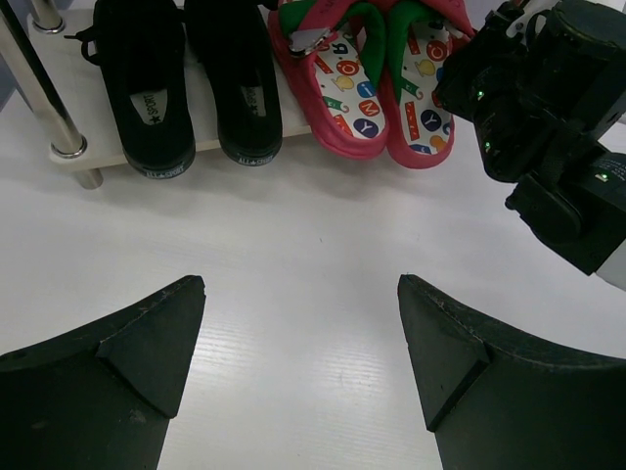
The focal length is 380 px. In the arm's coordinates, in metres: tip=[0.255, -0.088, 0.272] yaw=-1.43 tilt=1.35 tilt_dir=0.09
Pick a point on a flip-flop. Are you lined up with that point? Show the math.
Flip-flop: pixel (334, 73)
Going straight down, the gripper lands at: (248, 369)
Offset right in the image ≈ 0.064 m
Offset up in the image ≈ 0.300 m
Image right, in the arm's axes = (cos(yaw), sin(yaw)) = (cos(-1.43), sin(-1.43)) = (0.140, -0.990)
Image up, in the arm's axes = (-sin(yaw), cos(yaw)) = (0.990, 0.140)
Move = offset right · image right + offset up · image up = 0.064 · (0.140, -0.990) + 0.300 · (0.990, 0.140) = (0.306, -0.021) m
Goal = tip + move = (0.255, -0.088) + (0.306, -0.021) = (0.561, -0.109) m
Distance to move = √(0.306² + (-0.021)²) = 0.307 m
Lined up (within 0.02 m)? 0.307 ≥ 0.02, so no
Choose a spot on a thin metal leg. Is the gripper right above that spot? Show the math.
Thin metal leg: pixel (49, 22)
Going straight down, the gripper lands at: (248, 369)
Offset right in the image ≈ -0.238 m
Offset up in the image ≈ 0.330 m
Image right, in the arm's axes = (cos(yaw), sin(yaw)) = (cos(-1.43), sin(-1.43)) = (0.140, -0.990)
Image up, in the arm's axes = (-sin(yaw), cos(yaw)) = (0.990, 0.140)
Move = offset right · image right + offset up · image up = -0.238 · (0.140, -0.990) + 0.330 · (0.990, 0.140) = (0.293, 0.282) m
Goal = tip + move = (0.255, -0.088) + (0.293, 0.282) = (0.548, 0.194) m
Distance to move = √(0.293² + 0.282²) = 0.407 m
Lined up (within 0.02 m)? 0.407 ≥ 0.02, so no
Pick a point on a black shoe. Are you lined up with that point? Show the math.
Black shoe: pixel (227, 31)
Going straight down, the gripper lands at: (248, 369)
Offset right in the image ≈ -0.056 m
Offset up in the image ≈ 0.320 m
Image right, in the arm's axes = (cos(yaw), sin(yaw)) = (cos(-1.43), sin(-1.43)) = (0.140, -0.990)
Image up, in the arm's axes = (-sin(yaw), cos(yaw)) = (0.990, 0.140)
Move = offset right · image right + offset up · image up = -0.056 · (0.140, -0.990) + 0.320 · (0.990, 0.140) = (0.309, 0.100) m
Goal = tip + move = (0.255, -0.088) + (0.309, 0.100) = (0.564, 0.012) m
Distance to move = √(0.309² + 0.100²) = 0.325 m
Lined up (within 0.02 m)? 0.325 ≥ 0.02, so no
